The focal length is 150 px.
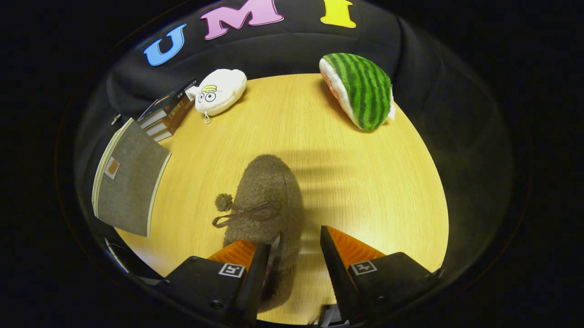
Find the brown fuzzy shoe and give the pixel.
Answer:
(269, 196)

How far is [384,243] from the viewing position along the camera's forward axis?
0.159m

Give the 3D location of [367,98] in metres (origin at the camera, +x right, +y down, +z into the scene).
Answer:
(0.123, -0.142, 0.209)

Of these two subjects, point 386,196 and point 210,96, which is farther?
point 210,96

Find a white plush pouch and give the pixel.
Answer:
(219, 91)

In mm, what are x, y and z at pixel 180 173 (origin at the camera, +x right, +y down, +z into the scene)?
(-260, 10, 263)

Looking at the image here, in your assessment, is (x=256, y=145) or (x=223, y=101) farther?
(x=223, y=101)

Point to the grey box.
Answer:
(127, 182)

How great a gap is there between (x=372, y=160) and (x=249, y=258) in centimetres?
23.9

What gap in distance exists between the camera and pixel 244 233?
122 mm

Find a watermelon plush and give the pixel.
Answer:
[360, 89]

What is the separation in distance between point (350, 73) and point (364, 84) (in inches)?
1.39

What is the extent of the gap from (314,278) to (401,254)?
0.458 ft

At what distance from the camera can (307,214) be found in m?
0.198

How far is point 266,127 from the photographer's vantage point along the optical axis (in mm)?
302

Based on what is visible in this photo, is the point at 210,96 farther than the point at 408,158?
Yes

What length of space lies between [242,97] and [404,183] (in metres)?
0.492

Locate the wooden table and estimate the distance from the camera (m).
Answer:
(365, 182), 0.214 m

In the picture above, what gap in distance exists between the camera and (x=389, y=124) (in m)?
0.273

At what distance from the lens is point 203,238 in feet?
0.616

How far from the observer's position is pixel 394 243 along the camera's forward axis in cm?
15.5

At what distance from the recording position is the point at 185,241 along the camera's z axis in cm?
18.3
